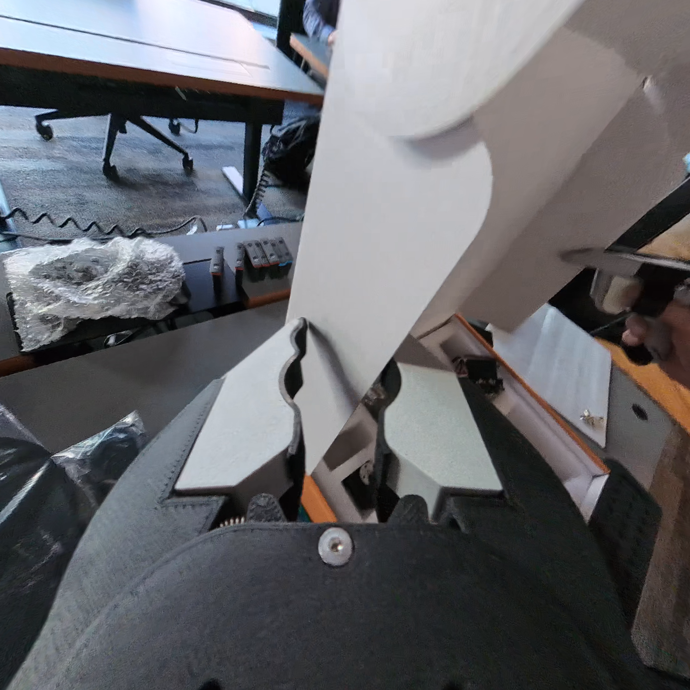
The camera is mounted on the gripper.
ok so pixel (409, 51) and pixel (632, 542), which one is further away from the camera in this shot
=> pixel (632, 542)
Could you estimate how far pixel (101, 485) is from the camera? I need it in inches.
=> 10
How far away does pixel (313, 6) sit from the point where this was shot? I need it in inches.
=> 64
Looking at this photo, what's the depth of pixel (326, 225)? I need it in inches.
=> 4
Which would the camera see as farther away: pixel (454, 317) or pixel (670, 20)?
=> pixel (454, 317)
